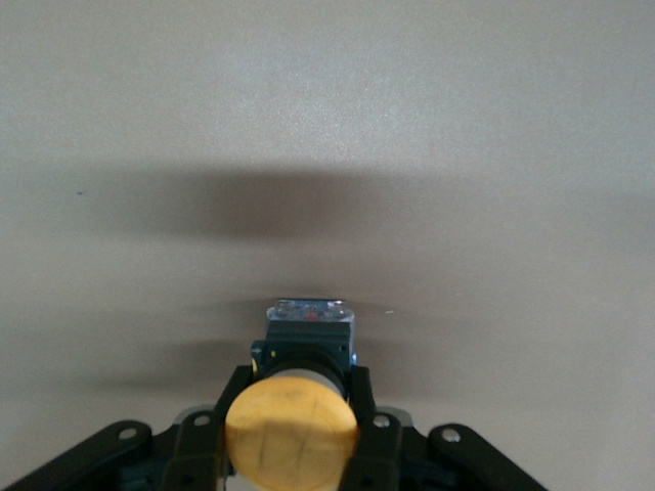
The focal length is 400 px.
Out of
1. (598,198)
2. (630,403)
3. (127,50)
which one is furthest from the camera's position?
(630,403)

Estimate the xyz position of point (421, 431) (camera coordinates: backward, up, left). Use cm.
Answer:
(-19.9, -9.3, -4.6)

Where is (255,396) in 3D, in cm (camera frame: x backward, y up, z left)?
(-11.2, -4.2, 2.1)

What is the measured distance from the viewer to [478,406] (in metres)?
0.20

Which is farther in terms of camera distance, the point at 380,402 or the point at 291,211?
the point at 380,402

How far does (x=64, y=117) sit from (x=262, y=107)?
0.08m

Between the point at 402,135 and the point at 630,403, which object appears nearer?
the point at 402,135

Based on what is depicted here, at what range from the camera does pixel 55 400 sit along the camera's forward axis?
18.8 centimetres

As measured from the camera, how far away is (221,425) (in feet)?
0.38

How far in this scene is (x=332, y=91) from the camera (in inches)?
6.56

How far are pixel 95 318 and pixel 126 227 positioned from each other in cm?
4.6

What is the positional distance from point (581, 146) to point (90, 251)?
0.22m

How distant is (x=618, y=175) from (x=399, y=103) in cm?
10.6

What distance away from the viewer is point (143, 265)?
0.18 m

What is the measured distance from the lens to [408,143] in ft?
0.56

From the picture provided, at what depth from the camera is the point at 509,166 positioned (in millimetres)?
176

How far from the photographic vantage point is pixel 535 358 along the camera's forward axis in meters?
0.20
